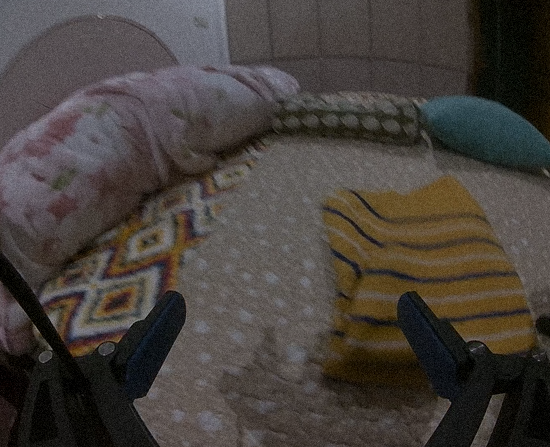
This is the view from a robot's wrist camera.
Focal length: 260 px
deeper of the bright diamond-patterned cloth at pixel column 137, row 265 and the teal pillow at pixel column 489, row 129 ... The teal pillow
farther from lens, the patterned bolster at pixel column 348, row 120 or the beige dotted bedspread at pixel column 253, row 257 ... The patterned bolster
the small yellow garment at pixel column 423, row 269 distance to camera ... 0.197 m
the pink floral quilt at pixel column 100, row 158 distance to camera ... 0.339 m
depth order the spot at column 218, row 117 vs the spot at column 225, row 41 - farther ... The spot at column 225, row 41
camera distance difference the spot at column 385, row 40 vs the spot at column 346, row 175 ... 1.011 m
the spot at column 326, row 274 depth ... 0.272 m
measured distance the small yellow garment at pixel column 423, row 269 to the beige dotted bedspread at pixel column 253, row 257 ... 0.189 m
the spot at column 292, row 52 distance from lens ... 1.775 m
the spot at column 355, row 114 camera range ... 0.563 m
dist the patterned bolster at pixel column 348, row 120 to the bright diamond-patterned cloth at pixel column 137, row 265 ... 0.548 m
